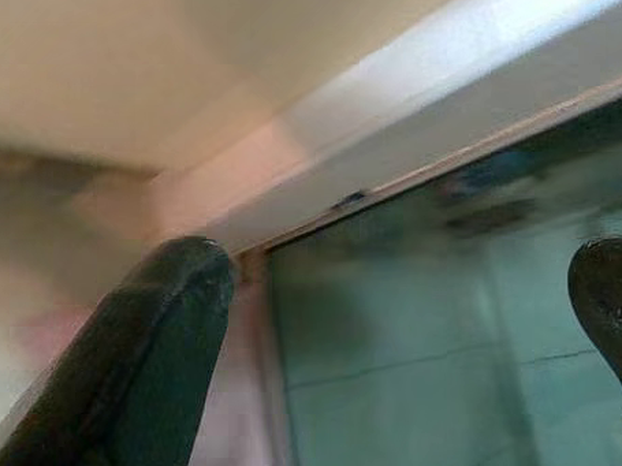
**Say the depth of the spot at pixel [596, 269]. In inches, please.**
3.5 inches.

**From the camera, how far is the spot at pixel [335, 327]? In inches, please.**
34.9 inches.

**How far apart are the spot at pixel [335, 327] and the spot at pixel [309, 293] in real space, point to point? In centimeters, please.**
7.0 centimeters.

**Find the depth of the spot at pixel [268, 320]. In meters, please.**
0.838 meters.

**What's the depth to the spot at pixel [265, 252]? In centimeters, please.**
85.4 centimeters.

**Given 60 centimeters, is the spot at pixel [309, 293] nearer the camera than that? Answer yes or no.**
No.

